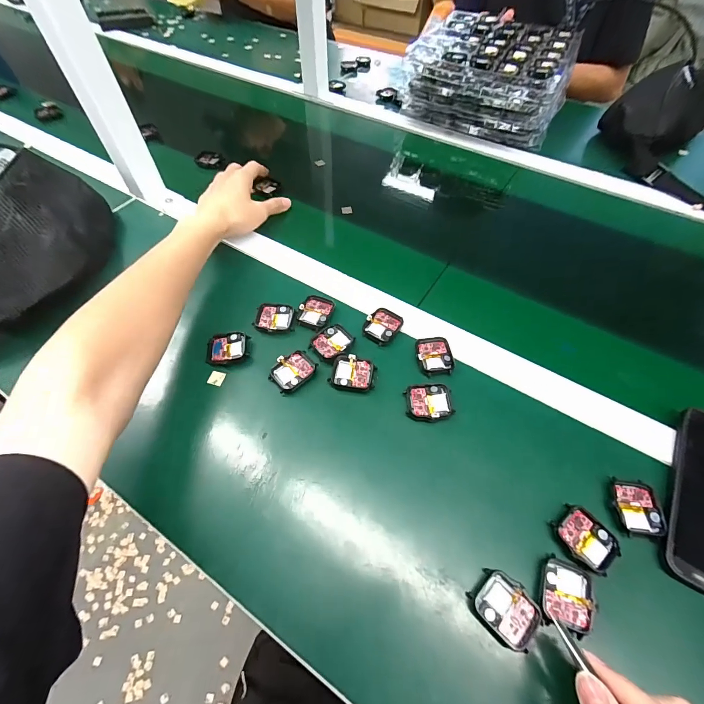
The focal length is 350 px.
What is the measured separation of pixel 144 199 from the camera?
0.543 m

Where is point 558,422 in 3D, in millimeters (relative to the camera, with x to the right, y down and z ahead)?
(206, 71, 350)

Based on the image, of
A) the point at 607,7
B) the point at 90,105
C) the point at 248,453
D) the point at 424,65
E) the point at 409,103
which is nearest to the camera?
the point at 248,453

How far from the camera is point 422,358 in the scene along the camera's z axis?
38.4 cm

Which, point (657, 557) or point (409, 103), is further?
point (409, 103)

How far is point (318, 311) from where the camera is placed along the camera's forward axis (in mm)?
422

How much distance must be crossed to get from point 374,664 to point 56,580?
0.230 m

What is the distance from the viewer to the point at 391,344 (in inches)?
15.68

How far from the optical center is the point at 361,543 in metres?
0.318

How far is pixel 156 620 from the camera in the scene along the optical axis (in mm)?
863

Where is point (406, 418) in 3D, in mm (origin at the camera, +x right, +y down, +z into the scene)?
(55, 67, 355)

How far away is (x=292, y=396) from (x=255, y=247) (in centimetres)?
23.2

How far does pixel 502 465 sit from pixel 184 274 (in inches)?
14.49

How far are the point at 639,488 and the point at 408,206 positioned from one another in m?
0.835

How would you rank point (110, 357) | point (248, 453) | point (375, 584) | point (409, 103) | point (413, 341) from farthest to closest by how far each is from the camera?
1. point (409, 103)
2. point (413, 341)
3. point (248, 453)
4. point (375, 584)
5. point (110, 357)

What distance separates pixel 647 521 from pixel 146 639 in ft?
3.508

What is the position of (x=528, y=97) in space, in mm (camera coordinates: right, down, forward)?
(298, -428, 596)

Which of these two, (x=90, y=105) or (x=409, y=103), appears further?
(x=409, y=103)

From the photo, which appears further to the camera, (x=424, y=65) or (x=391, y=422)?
(x=424, y=65)

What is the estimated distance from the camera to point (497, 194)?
727 mm

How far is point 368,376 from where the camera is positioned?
375mm

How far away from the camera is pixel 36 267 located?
405 mm

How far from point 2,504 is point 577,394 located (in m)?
0.457
